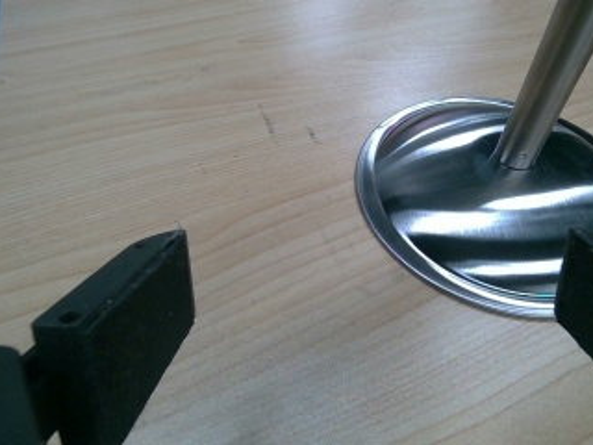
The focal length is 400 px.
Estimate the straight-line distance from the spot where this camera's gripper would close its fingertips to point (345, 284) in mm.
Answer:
61

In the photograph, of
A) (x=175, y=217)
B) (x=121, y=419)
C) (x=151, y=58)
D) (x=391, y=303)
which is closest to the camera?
(x=121, y=419)

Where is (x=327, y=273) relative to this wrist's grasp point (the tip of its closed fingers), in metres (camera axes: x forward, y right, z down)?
(0.061, -0.006, 0.015)

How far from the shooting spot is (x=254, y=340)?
0.516 feet

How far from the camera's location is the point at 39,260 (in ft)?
0.611

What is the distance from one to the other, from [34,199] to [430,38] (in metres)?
0.277

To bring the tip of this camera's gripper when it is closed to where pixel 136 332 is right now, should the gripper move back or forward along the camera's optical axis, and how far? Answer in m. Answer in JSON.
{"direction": "back", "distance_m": 0.039}

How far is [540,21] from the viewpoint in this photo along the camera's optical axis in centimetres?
30.6

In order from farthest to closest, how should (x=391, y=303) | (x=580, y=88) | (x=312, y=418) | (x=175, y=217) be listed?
(x=580, y=88), (x=175, y=217), (x=391, y=303), (x=312, y=418)

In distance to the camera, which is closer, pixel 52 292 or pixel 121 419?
pixel 121 419

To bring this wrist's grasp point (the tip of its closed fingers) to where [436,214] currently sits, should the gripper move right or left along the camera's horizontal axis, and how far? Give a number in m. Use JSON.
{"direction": "right", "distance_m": 0.046}

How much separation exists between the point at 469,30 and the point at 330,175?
0.192 m

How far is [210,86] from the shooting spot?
10.41 inches

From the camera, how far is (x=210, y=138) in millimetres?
232

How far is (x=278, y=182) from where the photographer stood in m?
0.209

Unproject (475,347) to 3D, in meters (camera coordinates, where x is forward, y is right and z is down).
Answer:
(0.149, 0.069, 0.048)

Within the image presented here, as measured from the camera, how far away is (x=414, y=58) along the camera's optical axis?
0.910ft

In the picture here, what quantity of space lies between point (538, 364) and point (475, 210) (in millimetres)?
70

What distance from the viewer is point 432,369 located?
0.476 ft

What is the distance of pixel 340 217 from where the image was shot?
0.192 m

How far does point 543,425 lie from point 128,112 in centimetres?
26.0

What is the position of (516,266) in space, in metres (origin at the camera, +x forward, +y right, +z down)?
(0.165, 0.094, 0.019)

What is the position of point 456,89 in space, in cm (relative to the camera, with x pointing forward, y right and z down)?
(25.3, 10.4, -8.6)

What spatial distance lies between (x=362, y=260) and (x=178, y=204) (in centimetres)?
9.4

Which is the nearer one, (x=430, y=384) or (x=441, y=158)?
(x=430, y=384)

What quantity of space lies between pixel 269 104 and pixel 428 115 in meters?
0.096

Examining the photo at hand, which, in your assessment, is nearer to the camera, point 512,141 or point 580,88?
point 512,141
